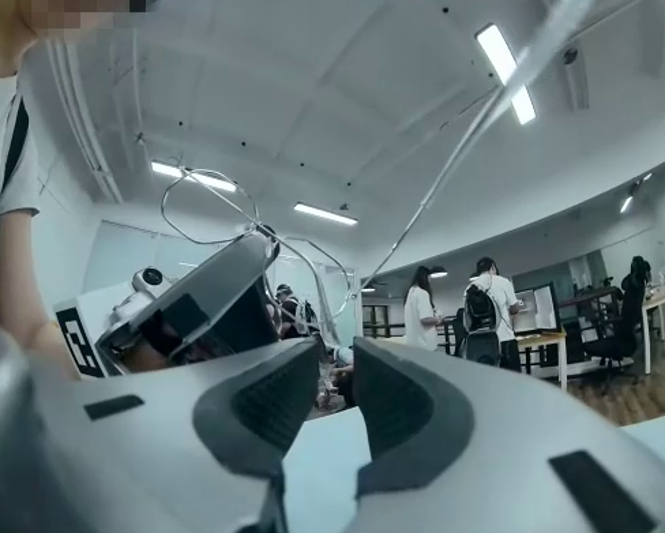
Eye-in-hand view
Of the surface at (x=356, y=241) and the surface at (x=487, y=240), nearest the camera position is the surface at (x=487, y=240).
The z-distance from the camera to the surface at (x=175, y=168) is 2.18m.
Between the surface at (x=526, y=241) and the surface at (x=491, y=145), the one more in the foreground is the surface at (x=491, y=145).
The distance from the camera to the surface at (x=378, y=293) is 5.46m.
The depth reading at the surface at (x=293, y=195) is 4.12m.
